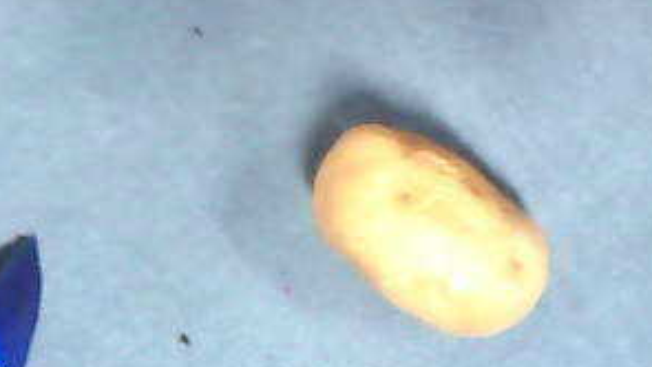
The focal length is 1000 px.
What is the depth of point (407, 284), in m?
0.342
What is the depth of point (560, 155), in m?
0.404
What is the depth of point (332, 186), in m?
0.353
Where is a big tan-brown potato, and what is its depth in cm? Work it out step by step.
Pixel: (405, 208)
Edge pixels: (334, 146), (522, 315)
Apparent size = sqrt((522 - 334)**2 + (315 - 146)**2) = 253 px
Actual size ~ 8.9 cm
Distance from the camera = focal length * actual size / apparent size = 1000 * 8.9 / 253 = 35.2 cm
